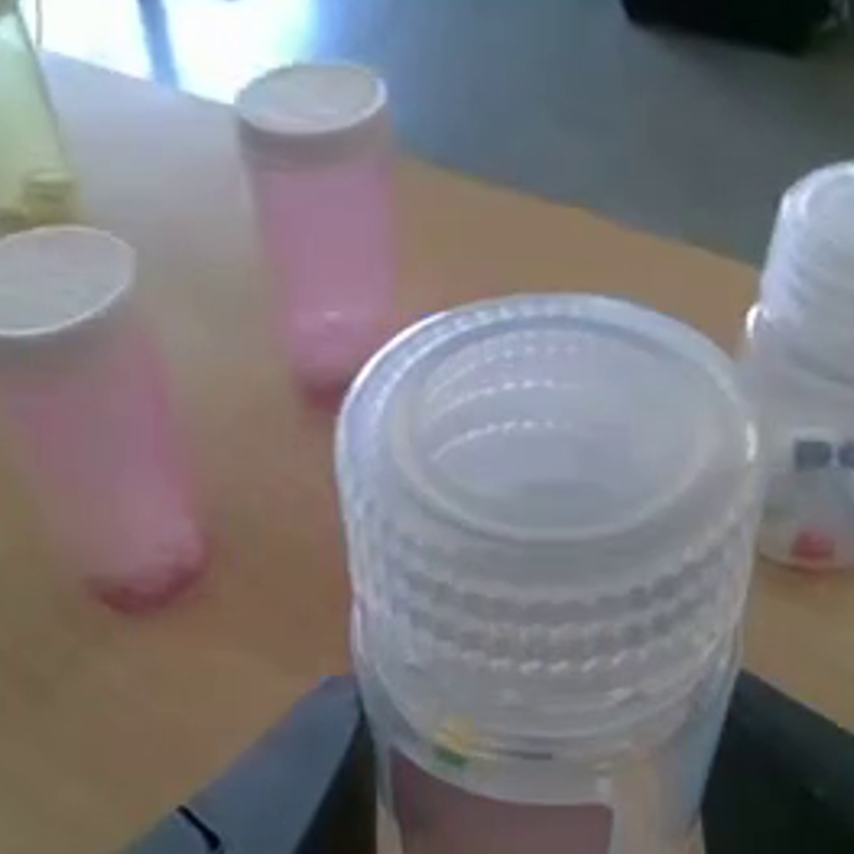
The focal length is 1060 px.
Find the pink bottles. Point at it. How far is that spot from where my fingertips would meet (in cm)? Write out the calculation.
Where the fingertips would meet: pixel (545, 712), depth ≈ 10.9 cm
Pink bottles: pixel (105, 404), depth ≈ 15.1 cm
Forward = object depth - fingertip depth = 15.1 - 10.9 = 4.2 cm
Right of the fingertips ≈ -5.9 cm
Down from the fingertips ≈ -3.7 cm
Distance = sqrt(forward^2 + right^2 + down^2) = sqrt(4.2^2 + (-5.9)^2 + (-3.7)^2) = 8.1 cm
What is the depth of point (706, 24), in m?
2.499
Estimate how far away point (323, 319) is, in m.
0.208
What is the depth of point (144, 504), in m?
0.170
